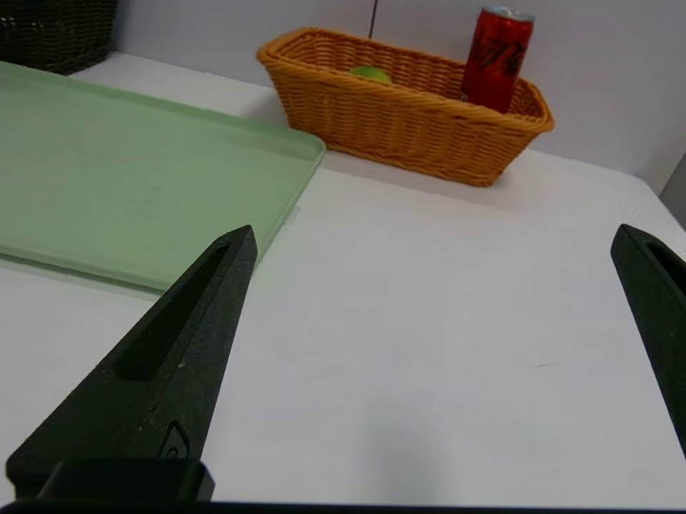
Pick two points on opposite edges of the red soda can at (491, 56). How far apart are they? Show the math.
Actual span ≈ 5.4 cm
Opposite edges: (470, 50), (521, 65)
Apparent span = √((521 − 470)² + (65 − 50)²) = 53 px
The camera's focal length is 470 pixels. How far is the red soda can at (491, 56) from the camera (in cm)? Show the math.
Depth = focal length × actual span ÷ apparent span = 470 × 5.4 ÷ 53 = 47.9 cm
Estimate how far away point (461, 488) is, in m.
0.213
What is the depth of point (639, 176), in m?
0.632
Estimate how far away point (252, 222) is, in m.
0.354
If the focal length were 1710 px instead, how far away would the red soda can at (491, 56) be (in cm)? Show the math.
Depth = focal length × actual span ÷ apparent span = 1710 × 5.4 ÷ 53 = 174.2 cm
